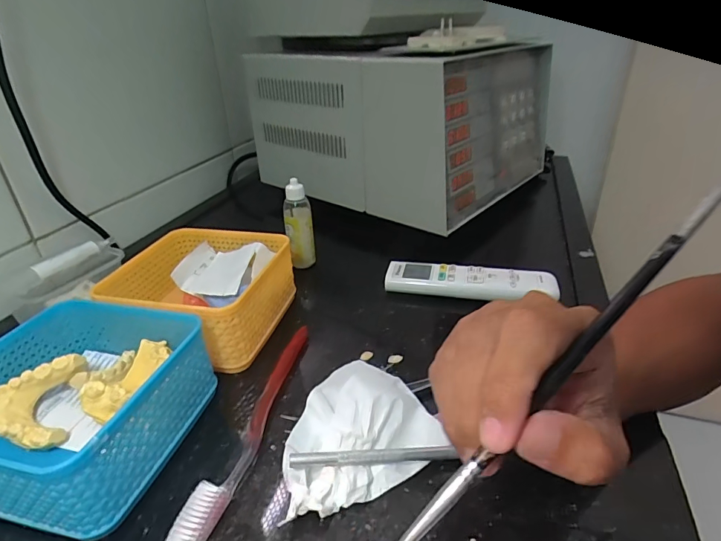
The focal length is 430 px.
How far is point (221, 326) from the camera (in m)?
0.366
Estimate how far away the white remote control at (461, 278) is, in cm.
47.3
